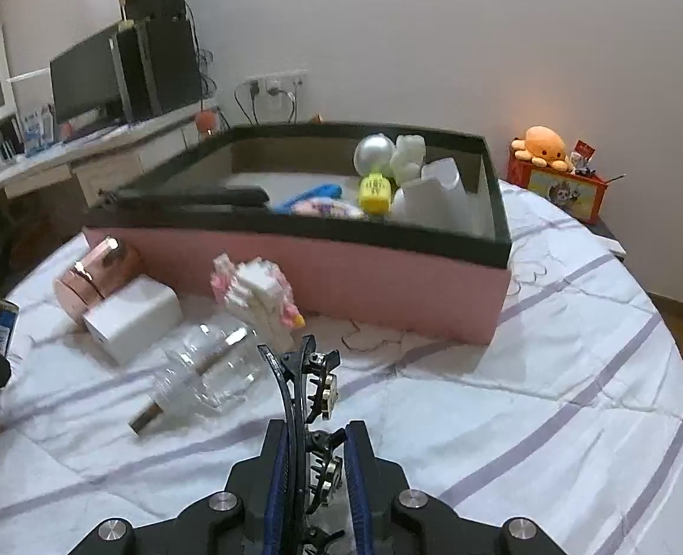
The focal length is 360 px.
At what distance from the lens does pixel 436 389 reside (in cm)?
15.2

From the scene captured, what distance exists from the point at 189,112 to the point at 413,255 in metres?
1.242

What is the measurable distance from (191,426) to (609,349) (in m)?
0.223

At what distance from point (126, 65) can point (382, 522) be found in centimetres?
134.0

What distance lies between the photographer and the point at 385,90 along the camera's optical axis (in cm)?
116.3

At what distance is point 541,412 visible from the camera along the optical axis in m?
0.136

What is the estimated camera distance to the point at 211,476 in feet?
0.386

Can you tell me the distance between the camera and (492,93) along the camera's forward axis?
1.075 metres

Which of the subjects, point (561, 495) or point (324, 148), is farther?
point (324, 148)

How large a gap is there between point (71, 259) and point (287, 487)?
314mm

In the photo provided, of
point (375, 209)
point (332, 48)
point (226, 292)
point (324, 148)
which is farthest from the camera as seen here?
point (332, 48)

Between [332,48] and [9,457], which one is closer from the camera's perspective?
[9,457]

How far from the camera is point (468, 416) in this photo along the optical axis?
0.138m

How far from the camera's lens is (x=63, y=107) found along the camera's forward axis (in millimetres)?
1188

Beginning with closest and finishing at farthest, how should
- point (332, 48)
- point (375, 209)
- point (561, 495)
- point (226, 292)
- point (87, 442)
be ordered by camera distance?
1. point (561, 495)
2. point (87, 442)
3. point (226, 292)
4. point (375, 209)
5. point (332, 48)

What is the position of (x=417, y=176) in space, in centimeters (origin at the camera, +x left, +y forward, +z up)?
(-6.8, 31.5, 9.2)

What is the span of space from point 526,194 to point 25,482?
1.511ft

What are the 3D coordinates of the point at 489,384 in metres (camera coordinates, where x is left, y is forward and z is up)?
(-0.069, 0.152, -0.046)

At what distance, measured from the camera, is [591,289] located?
21.2 centimetres

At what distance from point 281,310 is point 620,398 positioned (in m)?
0.177

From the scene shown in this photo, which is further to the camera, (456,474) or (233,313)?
(233,313)

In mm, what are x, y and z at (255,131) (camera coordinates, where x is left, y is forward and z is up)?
(93, 386, 169)

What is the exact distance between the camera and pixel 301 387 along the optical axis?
11.0 centimetres
